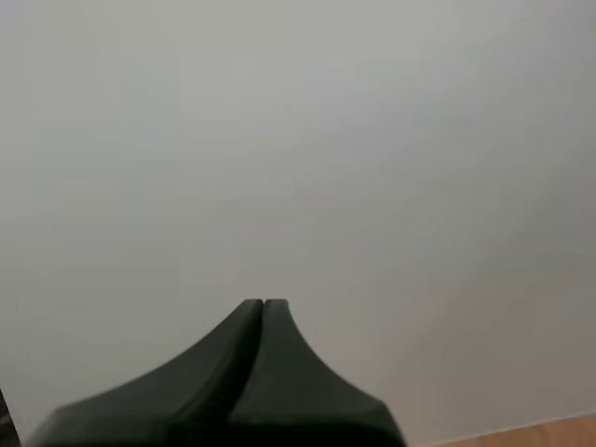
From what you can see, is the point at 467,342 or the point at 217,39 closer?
the point at 217,39

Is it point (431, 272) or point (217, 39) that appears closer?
point (217, 39)

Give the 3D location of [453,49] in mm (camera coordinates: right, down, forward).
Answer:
(163, -190, 394)

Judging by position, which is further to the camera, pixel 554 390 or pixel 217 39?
pixel 554 390

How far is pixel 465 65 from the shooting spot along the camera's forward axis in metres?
0.396

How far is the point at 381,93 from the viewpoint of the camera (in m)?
0.402

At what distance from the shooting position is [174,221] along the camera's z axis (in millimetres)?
428

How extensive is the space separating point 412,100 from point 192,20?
25.3 centimetres

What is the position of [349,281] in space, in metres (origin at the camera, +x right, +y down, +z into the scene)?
(0.054, 0.071, 0.435)

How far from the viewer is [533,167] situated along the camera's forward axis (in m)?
0.410

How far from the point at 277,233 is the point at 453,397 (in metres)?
0.301

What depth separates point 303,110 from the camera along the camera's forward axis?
407 millimetres

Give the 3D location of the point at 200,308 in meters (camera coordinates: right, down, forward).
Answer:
(-0.128, 0.106, 0.447)

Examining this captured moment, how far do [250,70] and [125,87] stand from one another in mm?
139

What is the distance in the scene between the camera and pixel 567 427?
0.423 meters

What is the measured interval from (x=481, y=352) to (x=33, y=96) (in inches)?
23.66

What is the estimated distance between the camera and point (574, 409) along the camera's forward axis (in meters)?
0.442

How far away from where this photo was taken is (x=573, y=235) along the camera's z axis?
1.371 ft

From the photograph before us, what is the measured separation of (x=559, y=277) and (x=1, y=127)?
665 mm

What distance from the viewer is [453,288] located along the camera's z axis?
431 mm

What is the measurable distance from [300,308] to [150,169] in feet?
0.789
